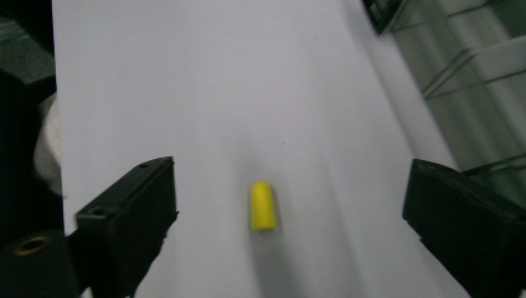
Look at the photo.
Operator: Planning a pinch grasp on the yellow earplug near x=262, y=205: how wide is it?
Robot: Roughly 0.011 metres
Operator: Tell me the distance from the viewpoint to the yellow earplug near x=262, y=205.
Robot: Roughly 0.137 metres
